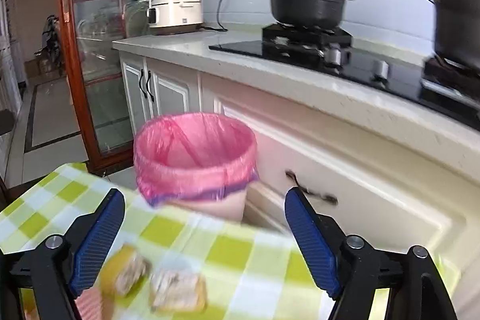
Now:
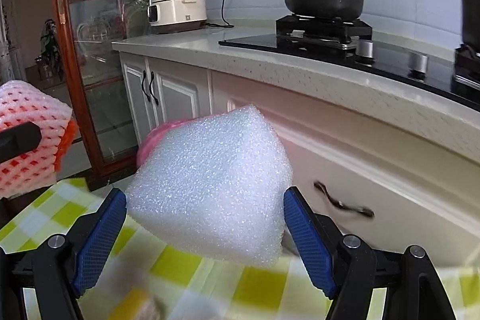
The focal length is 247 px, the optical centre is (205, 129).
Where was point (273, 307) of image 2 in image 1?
[240, 267]
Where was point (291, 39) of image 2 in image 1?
[275, 45]
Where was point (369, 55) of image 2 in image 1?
[338, 62]
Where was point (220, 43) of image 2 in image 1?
[210, 47]
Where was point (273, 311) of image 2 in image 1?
[240, 270]
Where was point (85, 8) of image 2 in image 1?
[86, 5]
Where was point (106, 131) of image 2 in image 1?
[103, 126]
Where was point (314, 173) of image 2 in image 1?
[287, 163]
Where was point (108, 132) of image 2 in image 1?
[105, 127]
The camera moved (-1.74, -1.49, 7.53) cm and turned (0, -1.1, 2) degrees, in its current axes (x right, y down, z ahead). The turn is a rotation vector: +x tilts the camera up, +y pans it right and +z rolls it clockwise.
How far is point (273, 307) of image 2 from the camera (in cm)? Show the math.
In image 1: (240, 267)
Lens distortion: too large to triangulate
Depth by eye ~ 22.0 cm
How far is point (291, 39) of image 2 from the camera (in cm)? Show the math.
In image 1: (275, 45)
Lens distortion: too large to triangulate
Depth by eye ~ 56.1 cm
